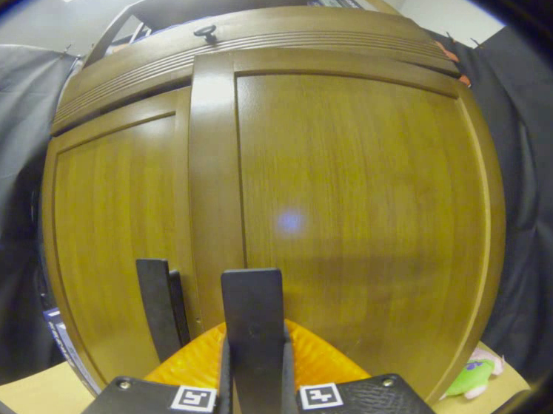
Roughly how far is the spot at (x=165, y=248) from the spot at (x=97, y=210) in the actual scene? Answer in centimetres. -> Looks like 9.9 centimetres.
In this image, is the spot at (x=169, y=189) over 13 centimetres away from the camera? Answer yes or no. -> Yes
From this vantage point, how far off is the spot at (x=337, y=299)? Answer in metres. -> Roughly 0.160 metres from the viewpoint.
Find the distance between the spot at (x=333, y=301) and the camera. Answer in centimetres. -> Maybe 16.0 centimetres.
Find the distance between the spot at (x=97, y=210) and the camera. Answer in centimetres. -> 19.7 centimetres.
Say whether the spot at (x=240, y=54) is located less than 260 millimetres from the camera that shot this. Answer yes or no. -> Yes
